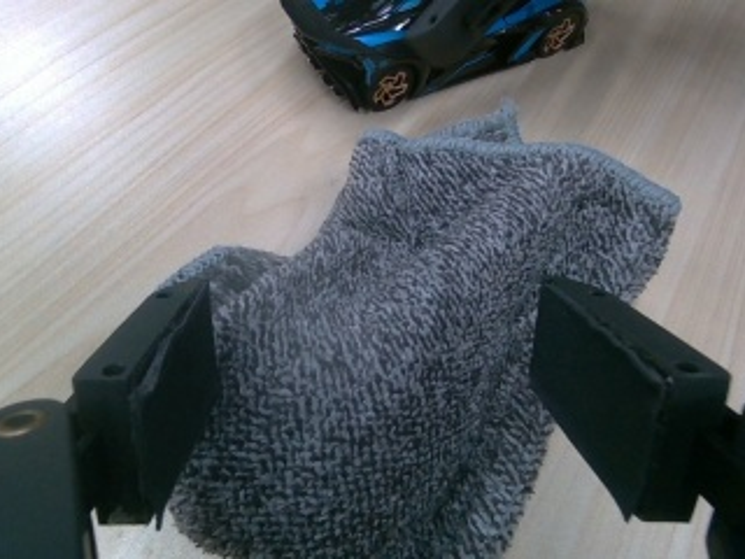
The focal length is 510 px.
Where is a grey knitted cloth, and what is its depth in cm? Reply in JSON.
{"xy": [369, 457], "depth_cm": 8.9}
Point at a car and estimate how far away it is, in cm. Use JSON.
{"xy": [392, 50], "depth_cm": 19.4}
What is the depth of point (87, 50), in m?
0.226
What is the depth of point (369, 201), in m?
0.158
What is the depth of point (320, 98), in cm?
21.9
